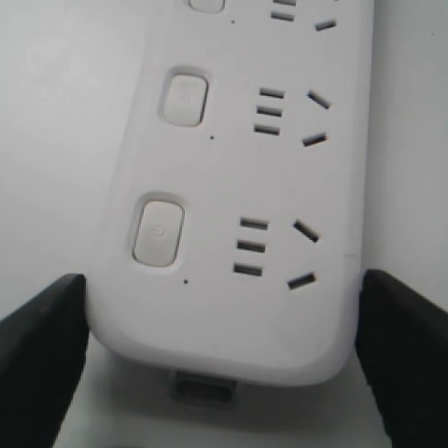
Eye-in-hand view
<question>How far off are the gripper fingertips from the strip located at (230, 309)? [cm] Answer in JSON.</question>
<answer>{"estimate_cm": 1.0}</answer>
